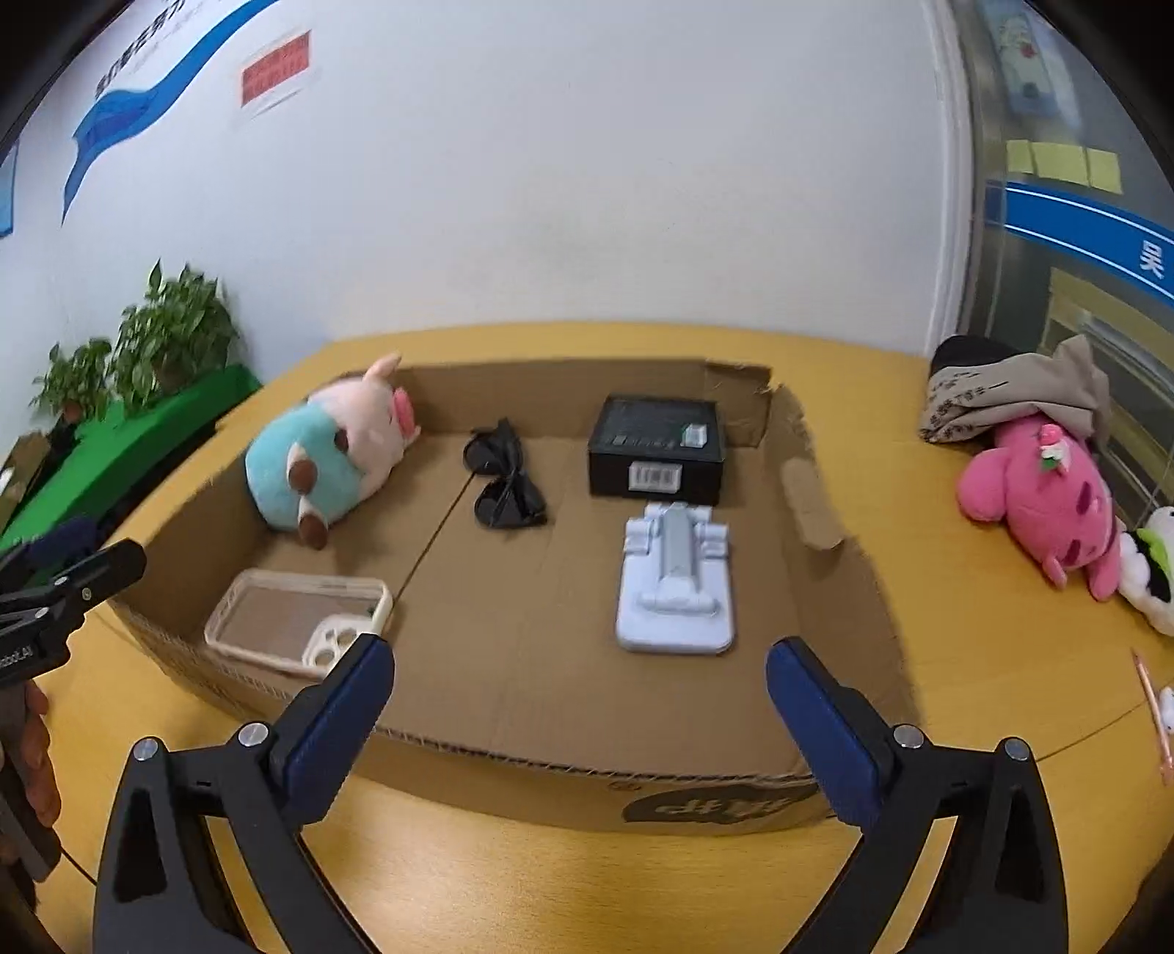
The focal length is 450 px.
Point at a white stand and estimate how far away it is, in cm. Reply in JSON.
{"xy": [674, 585], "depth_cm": 24.7}
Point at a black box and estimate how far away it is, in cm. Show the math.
Position in the image: (658, 454)
Opposite edges: (587, 442), (725, 455)
Span in pixels = √((725 - 587)² + (455 - 442)²) = 139 px
Actual span ≈ 10.2 cm
Depth = focal length × actual span / span in pixels = 450 × 10.2 / 139 = 33.0 cm
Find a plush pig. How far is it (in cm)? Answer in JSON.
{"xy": [331, 454], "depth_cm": 30.5}
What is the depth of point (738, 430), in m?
0.40
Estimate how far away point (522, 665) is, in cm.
24.0
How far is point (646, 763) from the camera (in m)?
0.19
